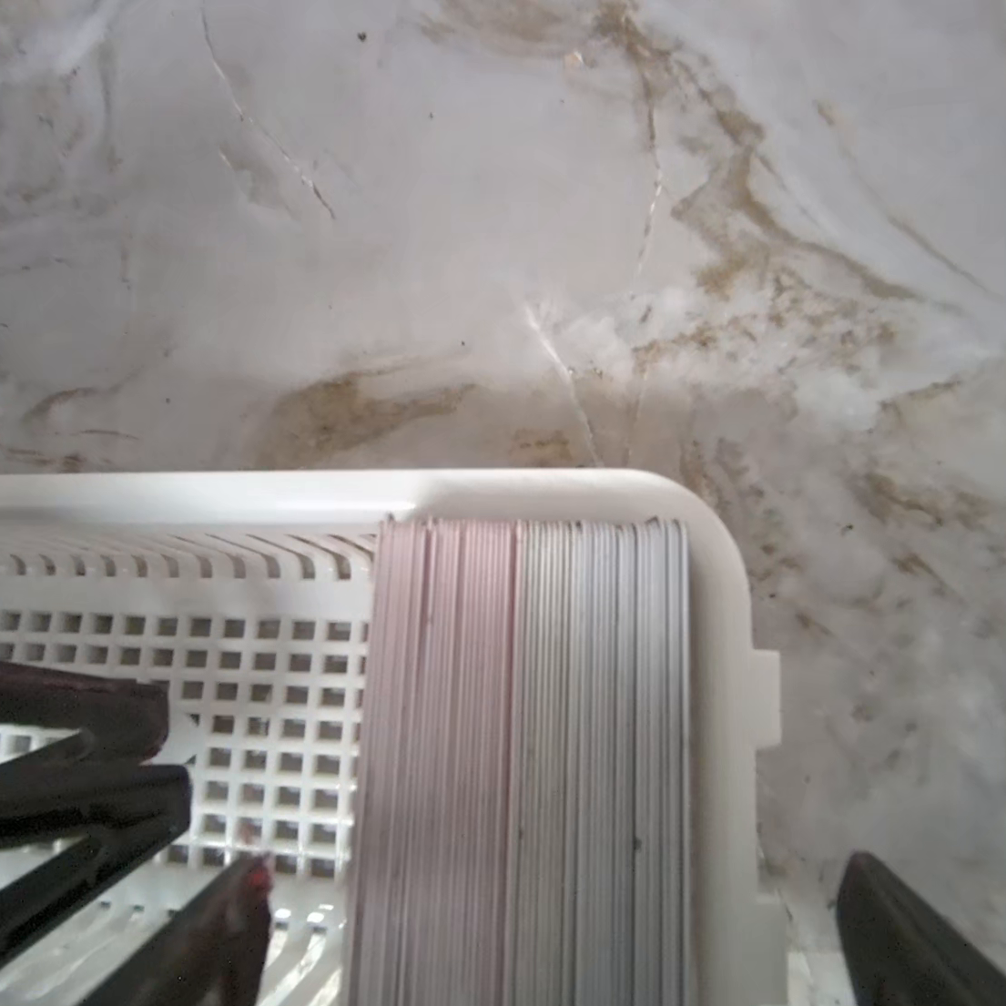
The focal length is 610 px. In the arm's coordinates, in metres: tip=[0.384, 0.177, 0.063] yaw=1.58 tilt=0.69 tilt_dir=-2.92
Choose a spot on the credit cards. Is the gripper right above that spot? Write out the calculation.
Credit cards: at (514, 757)
Spot straight below the gripper: (558, 892)
Error right in the picture ≈ -0.005 m
Error up in the picture ≈ 0.020 m
Picture right, in the arm's axes = (cos(yaw), sin(yaw)) = (cos(1.58), sin(1.58)) = (-0.009, 1.000)
Picture up, in the arm's axes = (-sin(yaw), cos(yaw)) = (-1.000, -0.009)
Move = error right × picture right + error up × picture up = -0.005 × (-0.009, 1.000) + 0.020 × (-1.000, -0.009) = (-0.020, -0.005) m
Target = tip + move = (0.384, 0.177) + (-0.020, -0.005) = (0.364, 0.172) m
Distance to move = √((-0.020)² + (-0.005)²) = 0.021 m
Lined up (within 0.02 m)? 0.021 ≥ 0.02, so no
